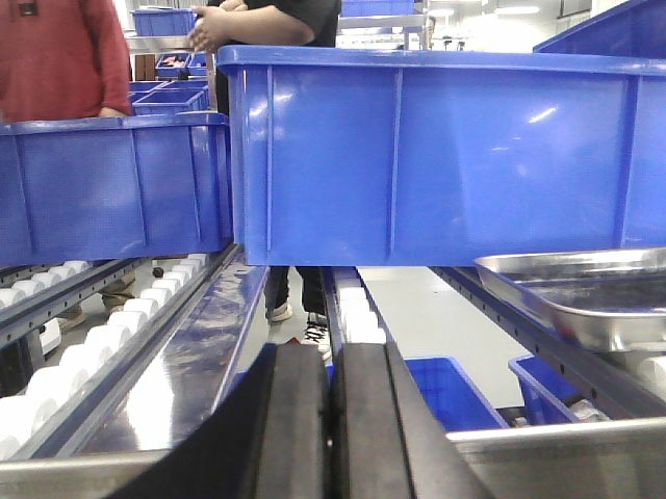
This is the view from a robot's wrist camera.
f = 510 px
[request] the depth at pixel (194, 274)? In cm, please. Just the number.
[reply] 56.3
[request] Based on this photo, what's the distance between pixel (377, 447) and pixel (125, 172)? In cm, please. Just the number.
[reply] 61.6
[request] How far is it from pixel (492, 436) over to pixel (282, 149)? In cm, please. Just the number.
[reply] 27.5
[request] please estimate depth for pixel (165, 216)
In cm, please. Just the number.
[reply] 64.4
